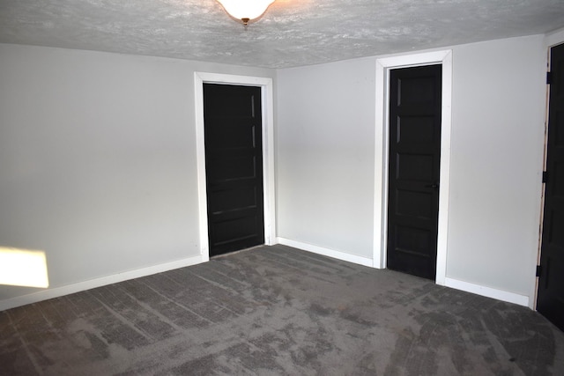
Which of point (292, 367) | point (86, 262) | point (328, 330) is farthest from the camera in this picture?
point (86, 262)

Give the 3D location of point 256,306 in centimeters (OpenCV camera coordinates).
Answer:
(-23, 106, 395)

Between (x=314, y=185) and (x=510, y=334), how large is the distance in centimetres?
279

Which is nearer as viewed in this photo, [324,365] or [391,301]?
[324,365]

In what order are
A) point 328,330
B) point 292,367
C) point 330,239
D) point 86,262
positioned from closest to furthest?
point 292,367
point 328,330
point 86,262
point 330,239

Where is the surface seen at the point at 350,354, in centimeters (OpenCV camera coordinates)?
(48, 116, 310)

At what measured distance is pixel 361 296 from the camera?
13.6ft

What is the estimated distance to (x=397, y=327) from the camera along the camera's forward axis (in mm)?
3506

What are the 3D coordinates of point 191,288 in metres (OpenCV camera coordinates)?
(-0.90, 1.00, 4.41)

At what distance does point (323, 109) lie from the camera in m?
5.27

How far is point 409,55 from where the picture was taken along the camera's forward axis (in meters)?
4.38

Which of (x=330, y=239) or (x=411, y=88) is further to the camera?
(x=330, y=239)

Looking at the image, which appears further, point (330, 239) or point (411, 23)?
point (330, 239)

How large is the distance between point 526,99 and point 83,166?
400 cm

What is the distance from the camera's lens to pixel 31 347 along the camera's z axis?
3.26 meters

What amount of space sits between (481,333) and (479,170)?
145cm

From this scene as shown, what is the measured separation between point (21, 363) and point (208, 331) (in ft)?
4.23

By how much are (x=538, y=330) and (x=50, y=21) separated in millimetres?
4193

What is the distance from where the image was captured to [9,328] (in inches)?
139

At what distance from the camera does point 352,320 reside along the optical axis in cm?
365

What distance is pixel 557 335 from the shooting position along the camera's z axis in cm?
331

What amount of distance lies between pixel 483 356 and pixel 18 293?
3.85m

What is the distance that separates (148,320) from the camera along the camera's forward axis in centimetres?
368
